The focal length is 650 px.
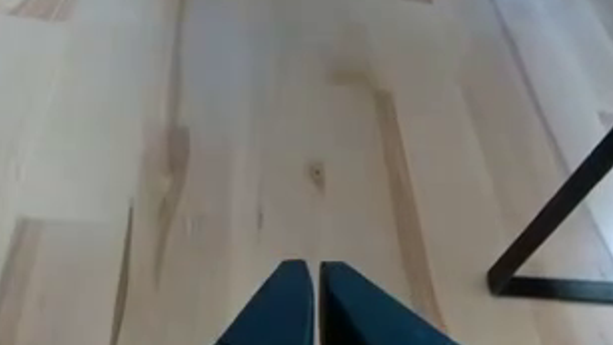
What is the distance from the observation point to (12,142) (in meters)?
0.277

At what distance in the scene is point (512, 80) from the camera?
402 millimetres

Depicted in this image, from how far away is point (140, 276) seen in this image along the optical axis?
0.250 m

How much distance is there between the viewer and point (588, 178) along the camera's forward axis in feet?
0.762

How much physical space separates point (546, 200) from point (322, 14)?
168 millimetres

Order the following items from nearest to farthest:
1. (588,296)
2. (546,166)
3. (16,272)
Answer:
(16,272)
(588,296)
(546,166)

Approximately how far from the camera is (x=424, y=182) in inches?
12.78

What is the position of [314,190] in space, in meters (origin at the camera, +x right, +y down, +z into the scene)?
(0.003, 0.008, 0.303)

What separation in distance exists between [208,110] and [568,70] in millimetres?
239

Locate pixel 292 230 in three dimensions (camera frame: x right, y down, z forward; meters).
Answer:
(-0.007, 0.025, 0.284)

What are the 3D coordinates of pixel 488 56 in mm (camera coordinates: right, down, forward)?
(111, -71, 412)

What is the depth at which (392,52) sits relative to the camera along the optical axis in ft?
1.278

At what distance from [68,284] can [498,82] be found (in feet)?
0.897

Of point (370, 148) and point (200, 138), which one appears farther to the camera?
point (370, 148)

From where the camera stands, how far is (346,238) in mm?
289

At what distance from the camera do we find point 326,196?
30.3cm

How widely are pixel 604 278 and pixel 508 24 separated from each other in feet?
0.649

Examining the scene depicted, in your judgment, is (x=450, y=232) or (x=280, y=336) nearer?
(x=280, y=336)

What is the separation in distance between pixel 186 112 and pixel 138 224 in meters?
0.072

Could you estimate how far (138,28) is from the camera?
349 mm

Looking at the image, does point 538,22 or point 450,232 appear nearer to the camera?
point 450,232

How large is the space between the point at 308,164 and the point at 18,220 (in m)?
0.132

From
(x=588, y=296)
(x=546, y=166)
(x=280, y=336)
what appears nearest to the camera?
(x=280, y=336)
